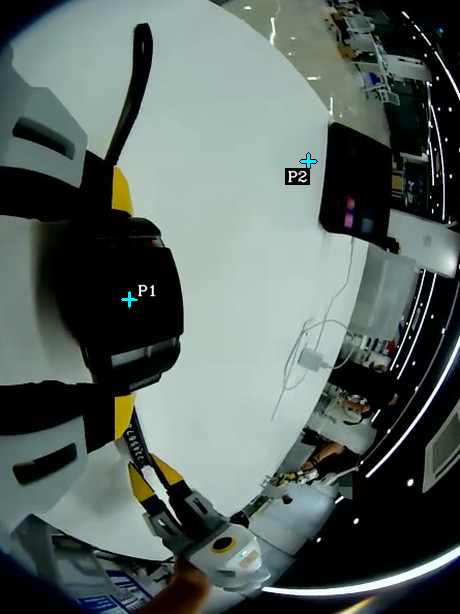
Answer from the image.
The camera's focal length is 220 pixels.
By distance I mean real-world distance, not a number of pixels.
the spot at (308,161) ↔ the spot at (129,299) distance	35cm.
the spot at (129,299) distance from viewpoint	7cm.
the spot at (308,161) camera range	28cm.
